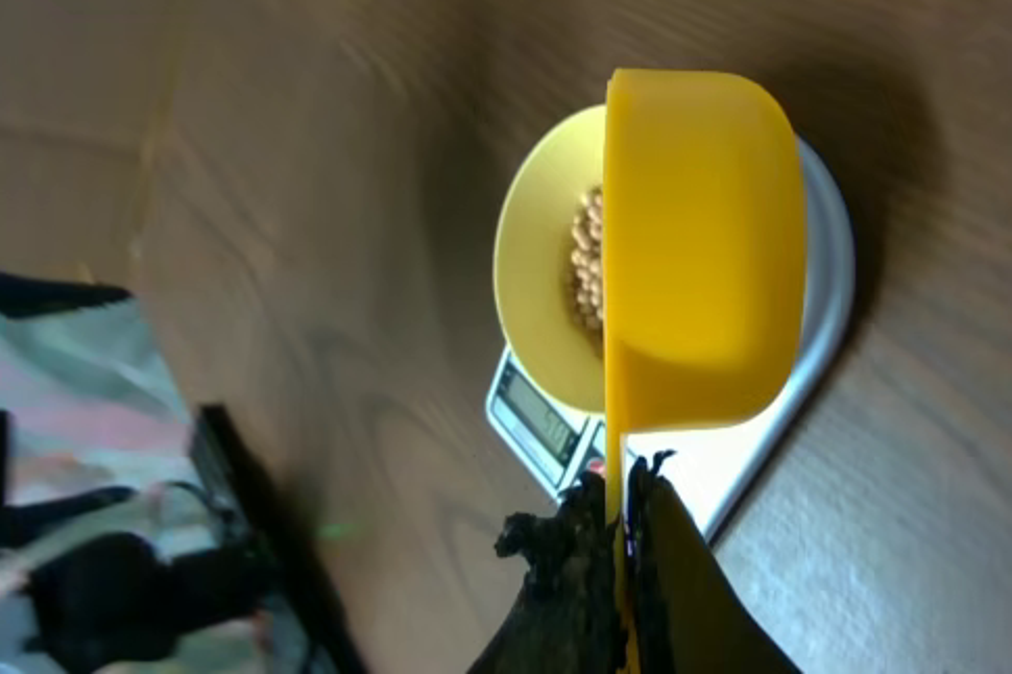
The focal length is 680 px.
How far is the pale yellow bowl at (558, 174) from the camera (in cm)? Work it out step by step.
Physical size: about 10.6 cm
Opposite edges: (549, 132), (549, 393)
Apparent size = 393 - 132 = 261 px
Distance from the camera = focal length * physical size / apparent size = 680 * 10.6 / 261 = 27.6 cm
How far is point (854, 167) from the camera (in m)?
0.28
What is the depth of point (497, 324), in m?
0.42
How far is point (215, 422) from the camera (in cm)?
67.2
